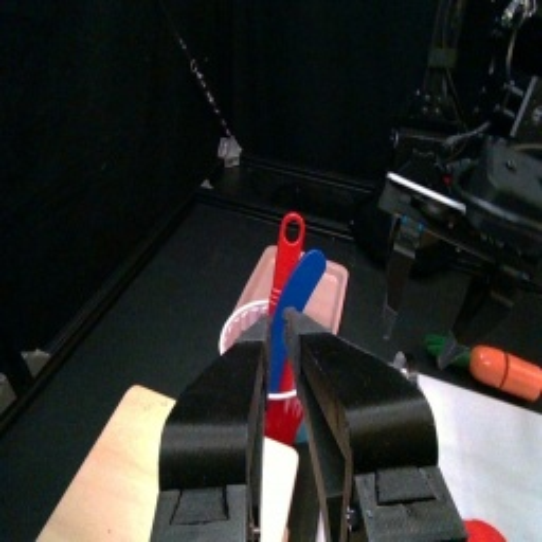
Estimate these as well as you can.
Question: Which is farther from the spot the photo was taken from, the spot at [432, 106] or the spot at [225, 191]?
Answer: spot at [225, 191]

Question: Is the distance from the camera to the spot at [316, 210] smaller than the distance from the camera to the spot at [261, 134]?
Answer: yes

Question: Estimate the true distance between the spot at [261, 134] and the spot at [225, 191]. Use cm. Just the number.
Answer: 16.9

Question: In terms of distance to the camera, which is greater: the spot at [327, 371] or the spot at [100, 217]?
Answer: spot at [100, 217]

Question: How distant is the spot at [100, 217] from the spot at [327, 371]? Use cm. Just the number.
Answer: 48.2

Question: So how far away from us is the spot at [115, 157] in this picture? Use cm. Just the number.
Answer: 49.2

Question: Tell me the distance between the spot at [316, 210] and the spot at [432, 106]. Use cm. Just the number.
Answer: 25.8

